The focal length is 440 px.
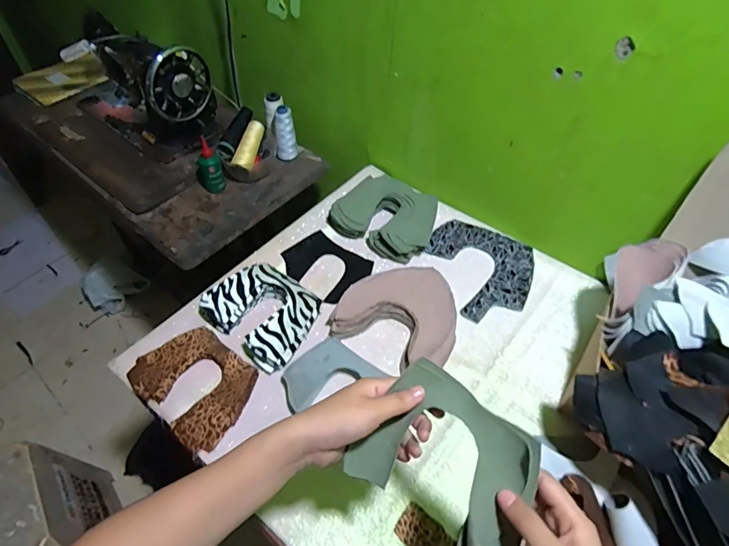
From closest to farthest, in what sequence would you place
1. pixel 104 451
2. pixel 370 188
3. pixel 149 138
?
pixel 370 188, pixel 149 138, pixel 104 451

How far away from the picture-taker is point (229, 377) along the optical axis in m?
0.61

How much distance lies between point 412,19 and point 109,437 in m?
1.28

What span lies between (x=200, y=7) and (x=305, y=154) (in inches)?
19.32

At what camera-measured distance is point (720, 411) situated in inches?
18.29

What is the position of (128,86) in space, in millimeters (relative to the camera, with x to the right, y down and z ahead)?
(-562, -444, 1005)

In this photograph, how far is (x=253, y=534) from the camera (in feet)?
3.53

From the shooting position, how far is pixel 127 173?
0.87 m

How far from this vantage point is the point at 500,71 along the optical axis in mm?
646

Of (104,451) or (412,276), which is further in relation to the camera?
(104,451)

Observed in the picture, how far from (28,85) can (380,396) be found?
1.25 m

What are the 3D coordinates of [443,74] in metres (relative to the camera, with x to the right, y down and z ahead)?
(0.120, -0.308, 0.704)

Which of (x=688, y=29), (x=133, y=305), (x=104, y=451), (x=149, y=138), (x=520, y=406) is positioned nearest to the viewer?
(x=688, y=29)

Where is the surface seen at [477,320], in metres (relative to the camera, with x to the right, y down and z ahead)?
(0.169, 0.073, 0.697)

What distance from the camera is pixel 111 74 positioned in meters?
0.95

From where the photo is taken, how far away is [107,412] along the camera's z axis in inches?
51.60

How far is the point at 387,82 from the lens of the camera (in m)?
0.79

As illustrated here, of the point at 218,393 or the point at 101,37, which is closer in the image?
the point at 218,393

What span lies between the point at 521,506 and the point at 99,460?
4.048 ft

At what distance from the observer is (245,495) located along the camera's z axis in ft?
1.14

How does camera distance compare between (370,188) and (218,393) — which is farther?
(370,188)

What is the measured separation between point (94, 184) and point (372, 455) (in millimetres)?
881

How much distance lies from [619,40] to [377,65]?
0.38 m
